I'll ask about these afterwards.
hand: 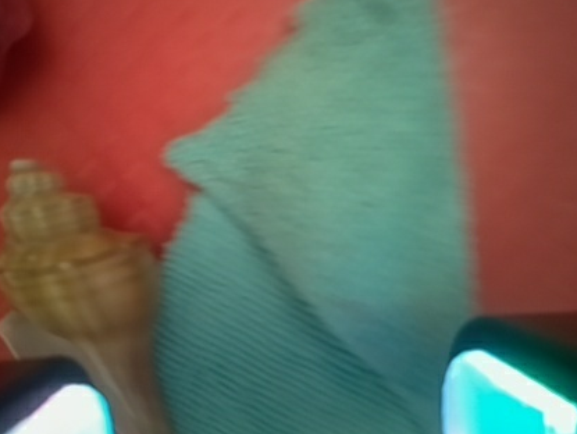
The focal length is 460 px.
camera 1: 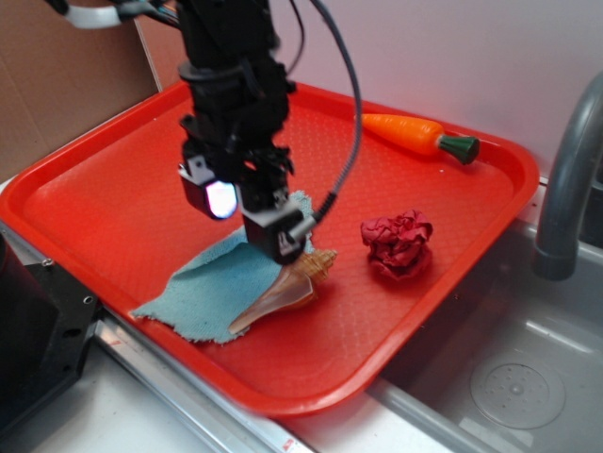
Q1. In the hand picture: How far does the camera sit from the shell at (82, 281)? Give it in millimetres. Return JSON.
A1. {"answer_mm": 80}

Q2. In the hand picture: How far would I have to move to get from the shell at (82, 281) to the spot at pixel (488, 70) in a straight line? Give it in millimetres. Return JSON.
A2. {"answer_mm": 94}

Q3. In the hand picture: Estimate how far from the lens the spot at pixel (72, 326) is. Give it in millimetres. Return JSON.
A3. {"answer_mm": 82}

